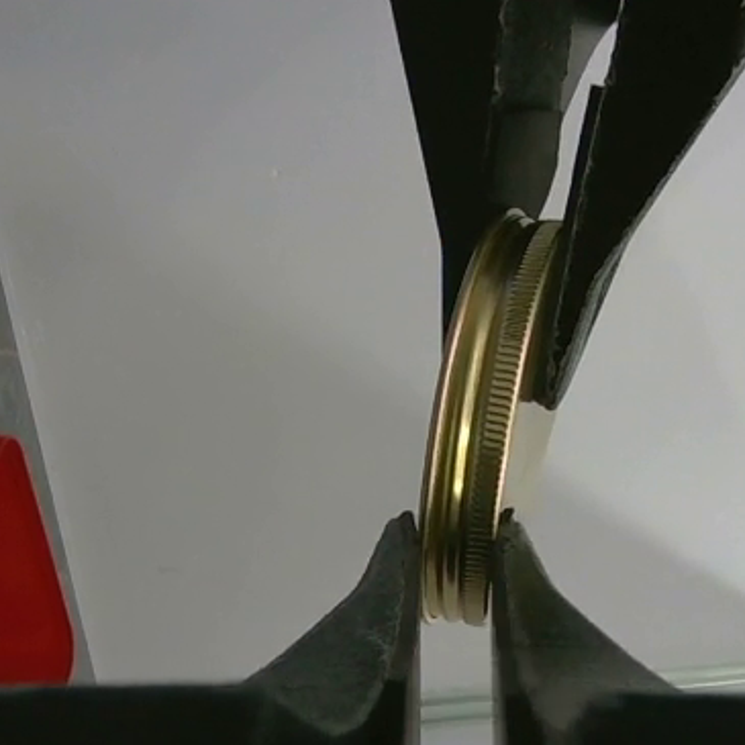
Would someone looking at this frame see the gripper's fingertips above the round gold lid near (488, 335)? No.
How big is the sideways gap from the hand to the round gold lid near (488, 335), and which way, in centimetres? About 0.5 cm right, I think.
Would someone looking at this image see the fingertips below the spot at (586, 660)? No.
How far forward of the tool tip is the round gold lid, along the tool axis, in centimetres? 1.3 cm along the approach axis.
